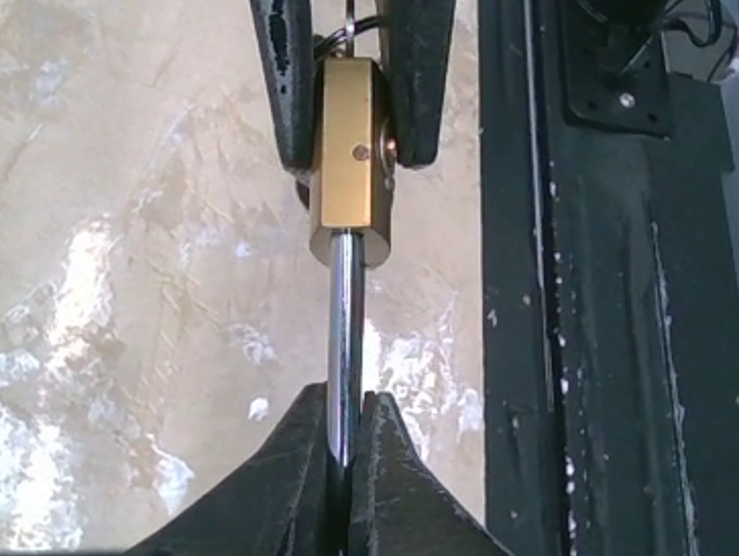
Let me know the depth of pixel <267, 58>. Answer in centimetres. 11.3 cm
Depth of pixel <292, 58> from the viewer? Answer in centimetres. 11.2 cm
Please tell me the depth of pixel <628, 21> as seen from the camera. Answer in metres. 0.480 m
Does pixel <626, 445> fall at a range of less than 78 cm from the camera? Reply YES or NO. YES
